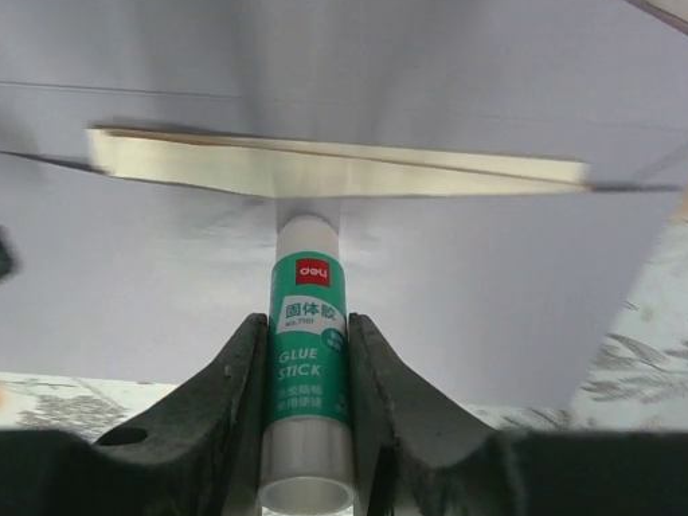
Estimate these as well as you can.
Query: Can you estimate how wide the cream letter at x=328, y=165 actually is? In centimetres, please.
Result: 1.5 cm
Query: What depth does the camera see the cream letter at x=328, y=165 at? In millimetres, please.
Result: 154 mm
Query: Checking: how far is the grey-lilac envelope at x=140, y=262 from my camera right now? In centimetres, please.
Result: 17.6 cm
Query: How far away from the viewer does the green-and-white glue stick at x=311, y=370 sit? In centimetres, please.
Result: 12.2 cm
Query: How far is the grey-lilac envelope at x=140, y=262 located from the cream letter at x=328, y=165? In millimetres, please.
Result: 66 mm
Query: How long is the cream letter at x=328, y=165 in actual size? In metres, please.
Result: 0.132 m
